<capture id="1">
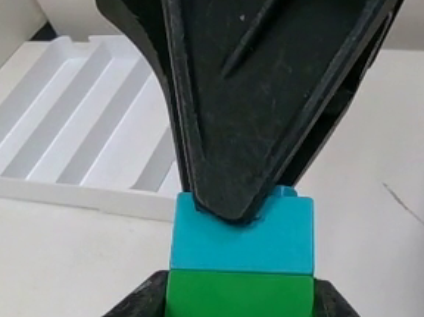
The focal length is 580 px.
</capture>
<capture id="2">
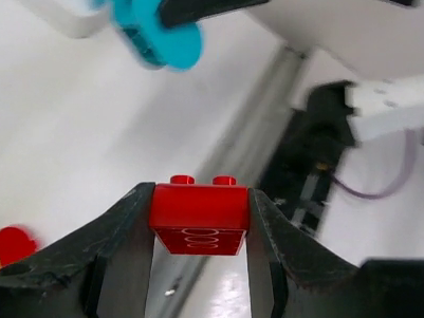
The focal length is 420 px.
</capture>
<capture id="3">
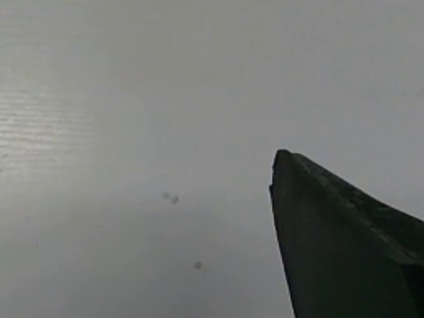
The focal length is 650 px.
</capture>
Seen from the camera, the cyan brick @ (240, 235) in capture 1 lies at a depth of 13 cm.
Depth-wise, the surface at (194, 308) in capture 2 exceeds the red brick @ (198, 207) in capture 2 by 32 cm.
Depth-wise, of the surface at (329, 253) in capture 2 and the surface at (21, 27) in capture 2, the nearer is the surface at (329, 253) in capture 2.
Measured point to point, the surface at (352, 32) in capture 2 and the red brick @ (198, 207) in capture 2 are 72 cm apart.
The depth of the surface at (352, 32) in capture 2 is 75 cm.
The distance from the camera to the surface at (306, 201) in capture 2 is 59 cm.
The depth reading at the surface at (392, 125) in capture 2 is 49 cm.
